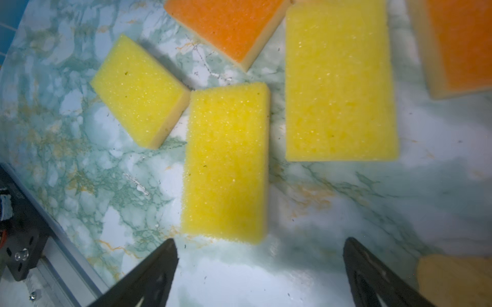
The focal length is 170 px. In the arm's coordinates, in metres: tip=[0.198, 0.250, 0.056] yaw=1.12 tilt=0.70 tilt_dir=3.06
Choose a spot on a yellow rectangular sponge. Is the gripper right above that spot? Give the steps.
Yellow rectangular sponge: at (340, 117)
Going straight down, the gripper lands at: (272, 227)
Gap right in the picture ≈ 0.053 m
Gap up in the picture ≈ 0.076 m
Picture right, in the arm's axes = (cos(yaw), sin(yaw)) = (cos(1.12), sin(1.12)) = (0.436, 0.900)
Picture up, in the arm's axes = (-sin(yaw), cos(yaw)) = (-0.900, 0.436)
Move = gap right × picture right + gap up × picture up = 0.053 × (0.436, 0.900) + 0.076 × (-0.900, 0.436) = (-0.045, 0.081) m
New position = tip + move = (0.198, 0.250) + (-0.045, 0.081) = (0.153, 0.331) m
Distance to move = √((-0.045)² + 0.081²) = 0.093 m
Lined up (within 0.02 m)? 0.093 ≥ 0.02, so no
